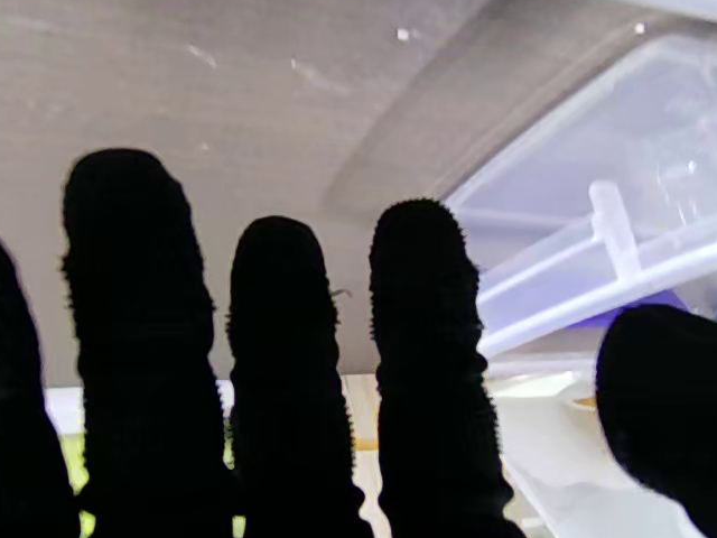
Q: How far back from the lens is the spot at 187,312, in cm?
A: 8
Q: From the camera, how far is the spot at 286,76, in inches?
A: 7
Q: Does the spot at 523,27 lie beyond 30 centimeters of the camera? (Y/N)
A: N
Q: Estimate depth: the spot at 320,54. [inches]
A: 6
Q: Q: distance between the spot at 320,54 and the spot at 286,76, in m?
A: 0.01
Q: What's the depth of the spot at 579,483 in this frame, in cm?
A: 61
